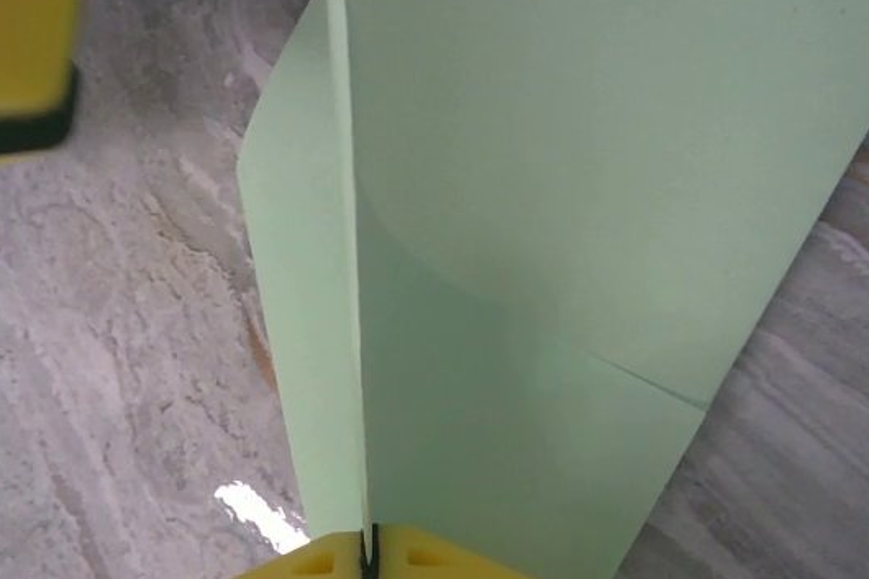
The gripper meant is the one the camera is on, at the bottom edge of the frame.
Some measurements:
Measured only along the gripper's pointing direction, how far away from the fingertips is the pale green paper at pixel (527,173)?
about 0.032 metres
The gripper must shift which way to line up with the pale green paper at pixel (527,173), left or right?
right
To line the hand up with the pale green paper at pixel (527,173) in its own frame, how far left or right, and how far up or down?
right 0.025 metres, up 0.050 metres
